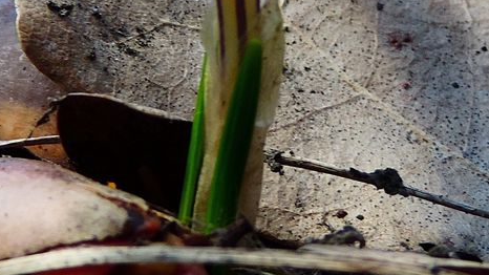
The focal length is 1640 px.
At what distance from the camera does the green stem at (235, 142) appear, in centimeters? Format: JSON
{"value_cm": 14.5}
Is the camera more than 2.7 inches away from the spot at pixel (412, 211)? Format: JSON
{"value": true}
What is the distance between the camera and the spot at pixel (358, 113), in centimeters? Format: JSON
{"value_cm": 17.1}
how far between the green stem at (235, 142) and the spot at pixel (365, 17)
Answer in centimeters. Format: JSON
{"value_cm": 4.1}
